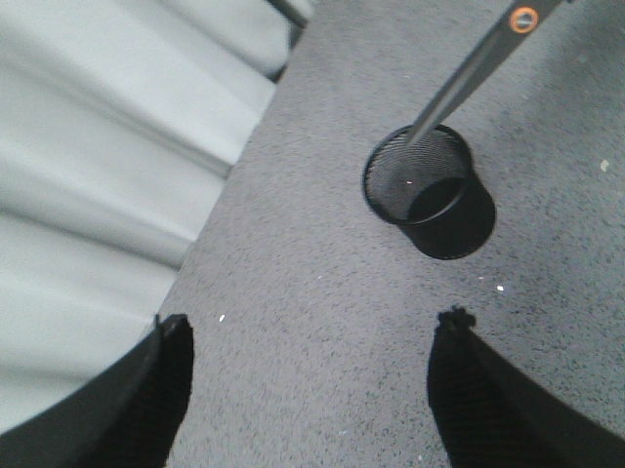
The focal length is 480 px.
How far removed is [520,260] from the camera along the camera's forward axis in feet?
1.318

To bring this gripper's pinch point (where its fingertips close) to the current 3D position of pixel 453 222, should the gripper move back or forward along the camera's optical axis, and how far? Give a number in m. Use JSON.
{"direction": "forward", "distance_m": 0.251}

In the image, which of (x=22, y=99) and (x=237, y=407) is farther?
(x=237, y=407)

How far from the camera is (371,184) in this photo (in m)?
0.399

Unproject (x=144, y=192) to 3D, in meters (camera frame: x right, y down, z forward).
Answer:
(-0.184, -0.024, 0.525)

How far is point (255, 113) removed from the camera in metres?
0.618

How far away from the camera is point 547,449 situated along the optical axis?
2.57 inches

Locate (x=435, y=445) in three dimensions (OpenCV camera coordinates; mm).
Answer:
(95, 180, 379)

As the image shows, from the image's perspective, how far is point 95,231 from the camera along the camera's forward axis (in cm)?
51.7

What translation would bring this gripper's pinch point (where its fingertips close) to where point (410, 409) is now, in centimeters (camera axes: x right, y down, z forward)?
(8.1, 12.8, 28.3)

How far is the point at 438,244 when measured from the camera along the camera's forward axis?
398mm

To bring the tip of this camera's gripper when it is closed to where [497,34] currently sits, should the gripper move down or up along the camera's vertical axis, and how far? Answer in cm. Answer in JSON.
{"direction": "up", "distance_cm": 11.1}

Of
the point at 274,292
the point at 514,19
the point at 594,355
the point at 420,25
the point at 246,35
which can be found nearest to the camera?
the point at 514,19

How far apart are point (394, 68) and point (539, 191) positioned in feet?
0.749

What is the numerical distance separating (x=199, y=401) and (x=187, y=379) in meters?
0.439

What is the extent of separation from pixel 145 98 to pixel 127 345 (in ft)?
0.946

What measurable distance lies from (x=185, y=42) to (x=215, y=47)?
0.159 feet

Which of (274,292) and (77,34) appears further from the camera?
(274,292)

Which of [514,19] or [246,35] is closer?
[514,19]

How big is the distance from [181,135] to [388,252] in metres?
0.276

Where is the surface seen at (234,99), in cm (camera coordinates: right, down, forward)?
(-9.5, -13.9, 58.4)

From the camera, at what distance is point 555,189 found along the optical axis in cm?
41.1

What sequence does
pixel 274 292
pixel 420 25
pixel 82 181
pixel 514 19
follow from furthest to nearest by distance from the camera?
pixel 420 25
pixel 274 292
pixel 82 181
pixel 514 19

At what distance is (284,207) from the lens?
21.88 inches

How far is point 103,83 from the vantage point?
47.6 centimetres

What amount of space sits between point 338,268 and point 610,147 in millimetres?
261

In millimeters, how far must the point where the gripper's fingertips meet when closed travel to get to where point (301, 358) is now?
367
